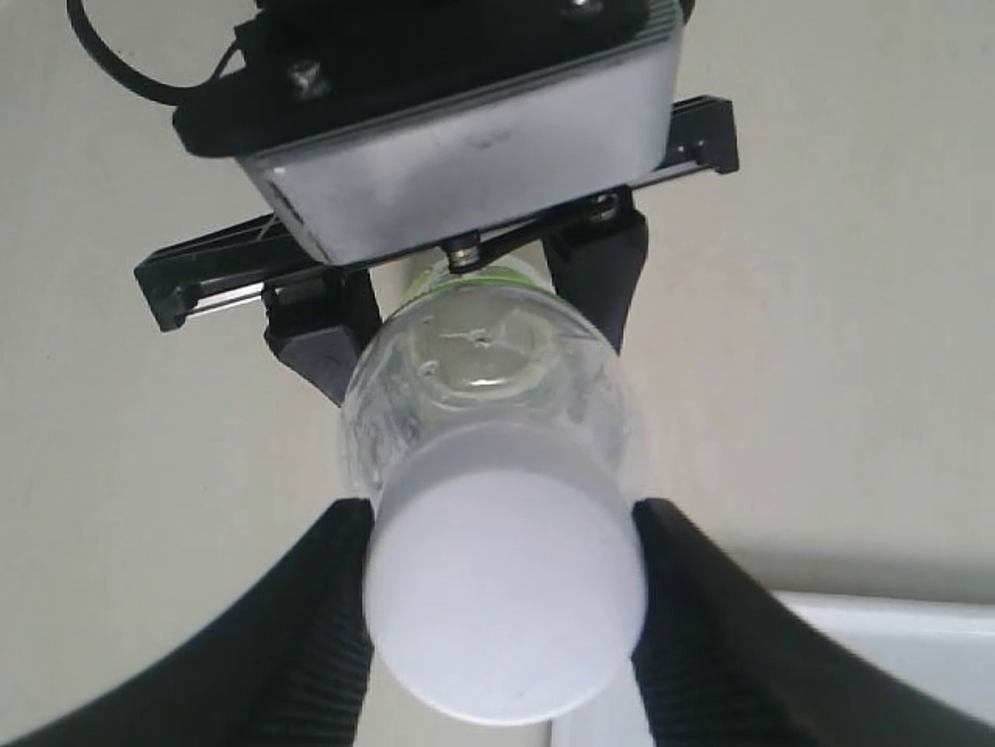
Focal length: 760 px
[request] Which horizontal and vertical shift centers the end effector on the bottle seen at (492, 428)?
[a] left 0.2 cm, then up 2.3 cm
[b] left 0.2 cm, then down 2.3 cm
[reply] a
